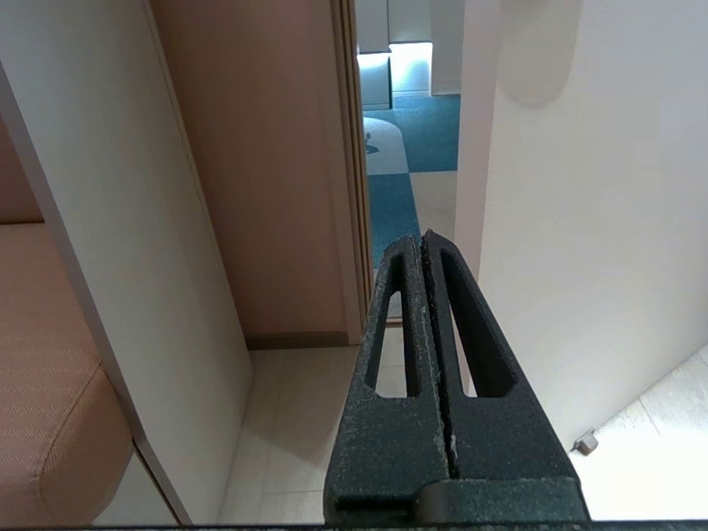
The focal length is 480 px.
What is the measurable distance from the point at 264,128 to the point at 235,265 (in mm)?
327

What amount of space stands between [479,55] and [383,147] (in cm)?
192.6

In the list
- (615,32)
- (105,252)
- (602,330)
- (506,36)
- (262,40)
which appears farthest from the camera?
(262,40)

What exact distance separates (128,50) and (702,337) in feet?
3.984

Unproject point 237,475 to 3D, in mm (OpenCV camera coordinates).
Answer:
(-224, 407, 928)

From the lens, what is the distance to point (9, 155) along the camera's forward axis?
862 mm

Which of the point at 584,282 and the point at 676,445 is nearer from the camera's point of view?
the point at 584,282

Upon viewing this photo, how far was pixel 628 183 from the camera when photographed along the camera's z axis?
1.836 ft

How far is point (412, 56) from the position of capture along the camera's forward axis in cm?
286.2

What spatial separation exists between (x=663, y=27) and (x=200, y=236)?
0.756 m

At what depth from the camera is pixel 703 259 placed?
80.4 centimetres

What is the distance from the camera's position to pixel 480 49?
0.389 meters

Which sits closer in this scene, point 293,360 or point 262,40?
point 262,40

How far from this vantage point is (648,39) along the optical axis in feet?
1.503

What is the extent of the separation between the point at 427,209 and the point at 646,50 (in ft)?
4.579

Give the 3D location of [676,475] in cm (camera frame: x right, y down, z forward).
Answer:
(58.5, 38.1, 82.8)

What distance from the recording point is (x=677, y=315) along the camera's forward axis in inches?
33.83

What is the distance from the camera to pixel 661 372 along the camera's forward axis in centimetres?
96.6

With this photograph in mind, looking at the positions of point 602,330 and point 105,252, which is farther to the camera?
point 602,330

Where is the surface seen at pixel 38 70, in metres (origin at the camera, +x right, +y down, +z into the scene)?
(-0.323, -0.200, 0.508)

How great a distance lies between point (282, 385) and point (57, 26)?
2.618 feet

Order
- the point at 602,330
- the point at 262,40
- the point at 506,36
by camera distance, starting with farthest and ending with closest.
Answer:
the point at 262,40, the point at 602,330, the point at 506,36

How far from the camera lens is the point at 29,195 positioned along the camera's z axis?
2.984ft
